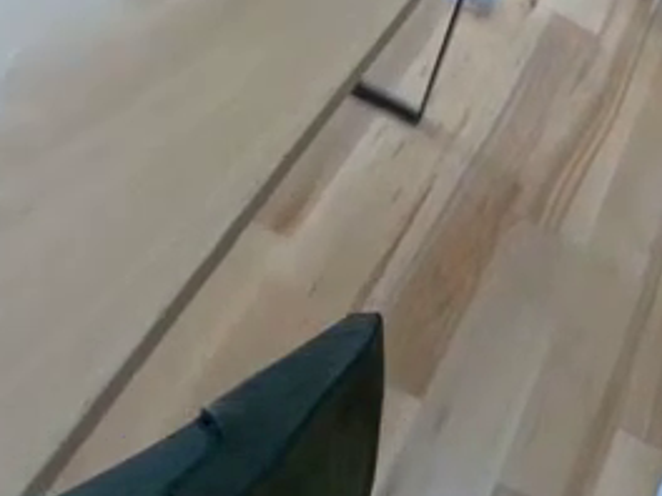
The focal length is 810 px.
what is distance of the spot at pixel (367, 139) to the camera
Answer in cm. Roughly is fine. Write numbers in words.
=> Forty-four centimetres
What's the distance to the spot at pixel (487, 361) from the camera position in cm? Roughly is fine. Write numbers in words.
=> Thirty-eight centimetres
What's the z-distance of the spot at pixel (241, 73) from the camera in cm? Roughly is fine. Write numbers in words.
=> Twenty-six centimetres
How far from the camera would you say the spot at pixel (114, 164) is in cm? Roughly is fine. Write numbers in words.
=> Twenty-four centimetres
